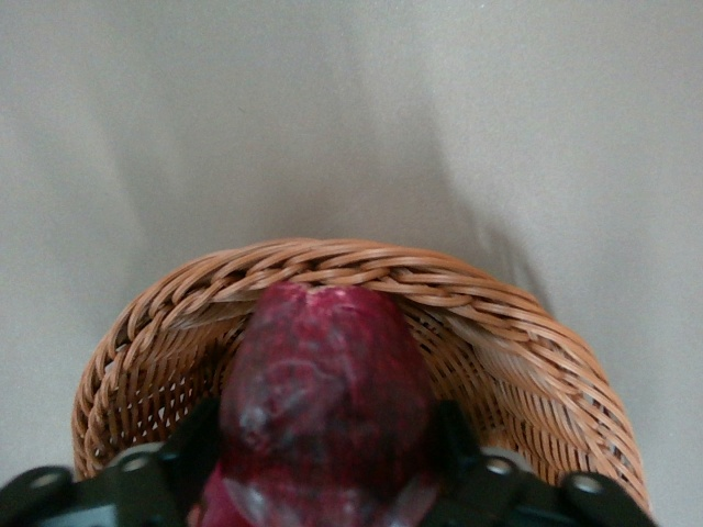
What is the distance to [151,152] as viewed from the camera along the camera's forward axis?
195mm

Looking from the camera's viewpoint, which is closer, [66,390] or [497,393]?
[497,393]

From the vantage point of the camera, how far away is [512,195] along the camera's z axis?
19.0cm

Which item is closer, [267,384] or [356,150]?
[267,384]

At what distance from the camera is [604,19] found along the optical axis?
0.166m

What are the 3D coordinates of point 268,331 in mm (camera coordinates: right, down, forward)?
(-27, 19, 132)

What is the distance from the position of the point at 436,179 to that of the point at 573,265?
7.6 centimetres

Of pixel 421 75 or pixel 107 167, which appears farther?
pixel 107 167

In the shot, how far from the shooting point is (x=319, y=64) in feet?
0.586

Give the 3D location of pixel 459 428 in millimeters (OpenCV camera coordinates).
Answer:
(32, 49, 131)

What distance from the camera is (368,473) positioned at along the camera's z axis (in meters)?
0.122

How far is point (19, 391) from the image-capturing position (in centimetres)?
24.2

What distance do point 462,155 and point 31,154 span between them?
0.200 m

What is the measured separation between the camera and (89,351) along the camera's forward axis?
0.231 metres

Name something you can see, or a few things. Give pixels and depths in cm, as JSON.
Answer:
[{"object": "dark red apple", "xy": [325, 395], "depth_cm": 12.1}]

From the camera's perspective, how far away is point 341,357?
0.125 meters

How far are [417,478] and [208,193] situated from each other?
0.150 metres
